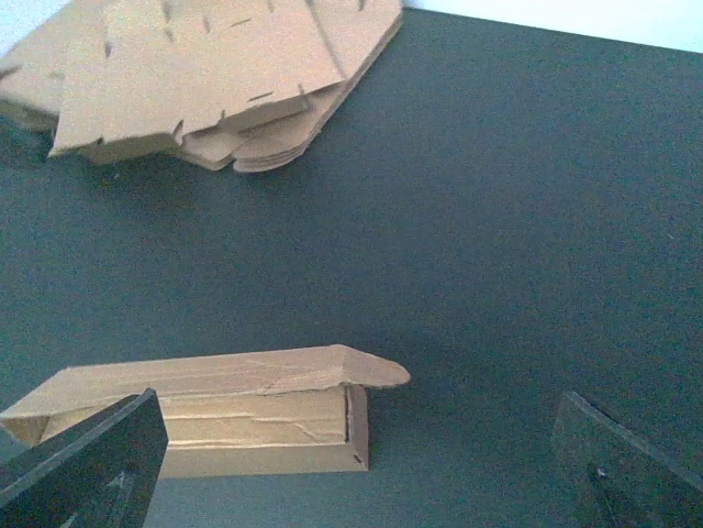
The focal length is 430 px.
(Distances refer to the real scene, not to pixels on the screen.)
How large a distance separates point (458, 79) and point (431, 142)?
0.349 ft

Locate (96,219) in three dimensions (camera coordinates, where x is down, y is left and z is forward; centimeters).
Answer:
(-4.8, 26.4, 44.9)

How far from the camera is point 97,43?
59.1 centimetres

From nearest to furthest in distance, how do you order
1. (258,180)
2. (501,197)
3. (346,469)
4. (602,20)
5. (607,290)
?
(346,469), (607,290), (501,197), (258,180), (602,20)

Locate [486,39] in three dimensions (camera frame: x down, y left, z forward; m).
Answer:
(-0.279, -0.171, 0.525)

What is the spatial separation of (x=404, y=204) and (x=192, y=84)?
0.32 metres

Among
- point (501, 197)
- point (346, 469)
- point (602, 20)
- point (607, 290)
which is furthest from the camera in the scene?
point (602, 20)

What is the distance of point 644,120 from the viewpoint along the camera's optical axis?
426 millimetres

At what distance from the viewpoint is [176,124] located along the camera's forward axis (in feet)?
1.58

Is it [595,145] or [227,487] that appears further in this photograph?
[595,145]

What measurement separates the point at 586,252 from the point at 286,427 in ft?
0.93

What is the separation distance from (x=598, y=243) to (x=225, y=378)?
1.043 feet

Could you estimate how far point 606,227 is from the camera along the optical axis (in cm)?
36.8

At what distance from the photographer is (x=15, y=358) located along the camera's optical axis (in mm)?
375

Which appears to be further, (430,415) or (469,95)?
(469,95)

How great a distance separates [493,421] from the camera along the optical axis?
300mm

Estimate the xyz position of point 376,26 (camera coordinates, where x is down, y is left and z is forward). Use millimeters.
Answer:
(-304, -37, 544)

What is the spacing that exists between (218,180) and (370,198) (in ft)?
0.54

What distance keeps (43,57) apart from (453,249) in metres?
0.65

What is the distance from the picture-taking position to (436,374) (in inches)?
12.68

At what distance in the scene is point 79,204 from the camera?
0.46 meters

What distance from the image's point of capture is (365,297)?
0.36 m

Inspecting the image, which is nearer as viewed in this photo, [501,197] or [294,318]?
[294,318]
